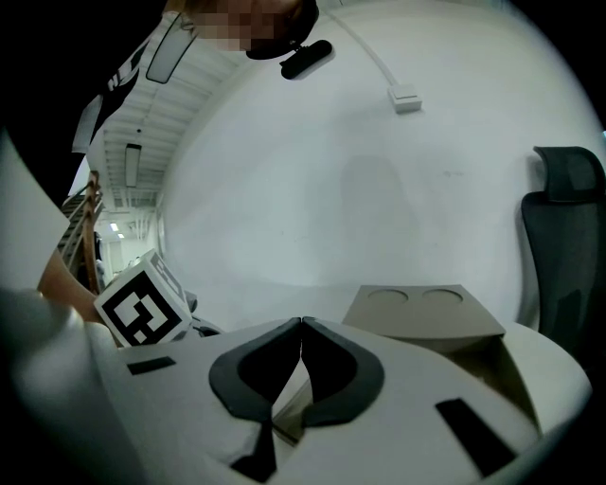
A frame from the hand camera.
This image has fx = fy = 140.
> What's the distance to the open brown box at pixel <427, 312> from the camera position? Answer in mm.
174 millimeters
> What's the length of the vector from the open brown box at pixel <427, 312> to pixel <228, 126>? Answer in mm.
1176 millimeters
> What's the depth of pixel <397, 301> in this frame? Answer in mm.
229 millimeters
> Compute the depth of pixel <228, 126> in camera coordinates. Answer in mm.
676 millimeters
